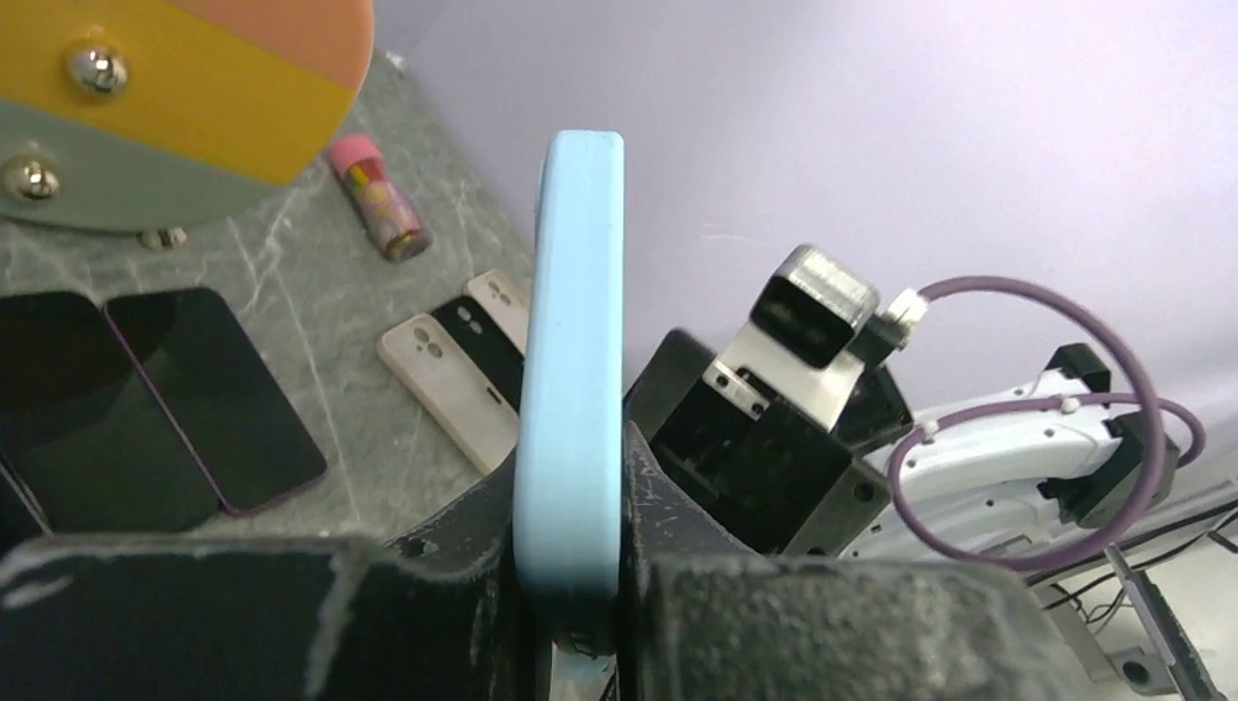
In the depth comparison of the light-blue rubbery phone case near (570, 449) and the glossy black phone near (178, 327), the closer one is the light-blue rubbery phone case.
